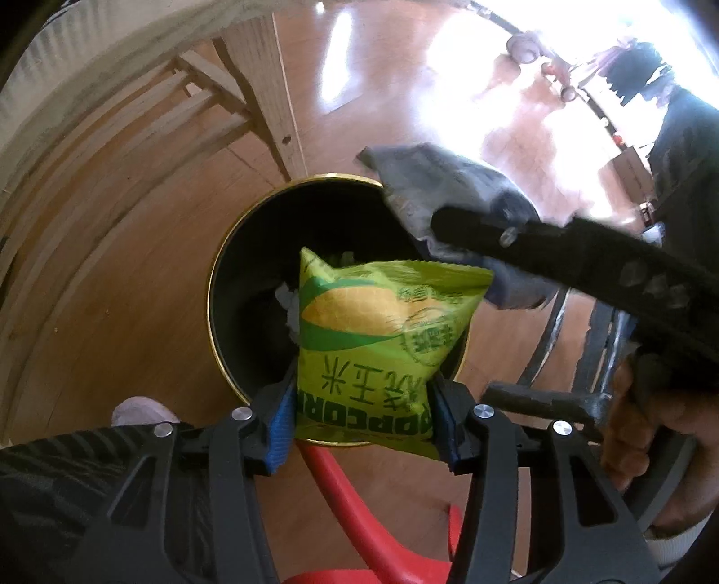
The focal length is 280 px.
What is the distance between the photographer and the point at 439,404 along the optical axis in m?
0.085

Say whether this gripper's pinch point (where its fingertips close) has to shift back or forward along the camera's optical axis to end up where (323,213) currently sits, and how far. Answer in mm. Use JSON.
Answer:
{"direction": "forward", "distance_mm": 150}

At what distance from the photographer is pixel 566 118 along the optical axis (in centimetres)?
121.5

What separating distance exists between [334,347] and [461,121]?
0.962 metres

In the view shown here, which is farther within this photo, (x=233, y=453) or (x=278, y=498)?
(x=278, y=498)

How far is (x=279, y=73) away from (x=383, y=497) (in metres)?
0.725

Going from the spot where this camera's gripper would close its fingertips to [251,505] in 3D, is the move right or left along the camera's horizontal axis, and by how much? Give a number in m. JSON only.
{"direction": "left", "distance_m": 0.026}

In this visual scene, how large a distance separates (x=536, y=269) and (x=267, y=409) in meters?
0.111

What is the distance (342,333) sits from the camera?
0.310 feet

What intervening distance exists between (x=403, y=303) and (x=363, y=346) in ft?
0.068

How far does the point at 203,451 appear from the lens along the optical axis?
64 millimetres

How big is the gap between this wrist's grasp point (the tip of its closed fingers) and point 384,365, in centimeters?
4.3

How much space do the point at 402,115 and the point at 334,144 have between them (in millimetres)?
261

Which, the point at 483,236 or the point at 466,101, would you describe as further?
the point at 466,101

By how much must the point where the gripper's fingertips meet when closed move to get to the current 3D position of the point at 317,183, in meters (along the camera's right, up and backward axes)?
(-0.040, 0.134, -0.109)

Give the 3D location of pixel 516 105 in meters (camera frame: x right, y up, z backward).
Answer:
(0.752, 0.902, -0.959)

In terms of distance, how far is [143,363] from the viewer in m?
0.379

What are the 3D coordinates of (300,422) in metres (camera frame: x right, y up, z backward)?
(-0.023, -0.050, -0.097)

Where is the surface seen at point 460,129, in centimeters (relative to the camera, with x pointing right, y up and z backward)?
(32.3, 52.7, -74.8)

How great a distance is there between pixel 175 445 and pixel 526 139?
4.328 ft

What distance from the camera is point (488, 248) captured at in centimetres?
10.8

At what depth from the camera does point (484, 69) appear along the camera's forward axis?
97.4cm

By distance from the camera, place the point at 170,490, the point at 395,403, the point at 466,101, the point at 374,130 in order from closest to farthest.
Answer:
the point at 170,490
the point at 395,403
the point at 374,130
the point at 466,101

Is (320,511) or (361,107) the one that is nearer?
(320,511)

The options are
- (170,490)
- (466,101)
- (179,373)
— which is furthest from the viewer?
(466,101)

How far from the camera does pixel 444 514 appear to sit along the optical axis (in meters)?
0.504

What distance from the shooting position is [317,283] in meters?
0.102
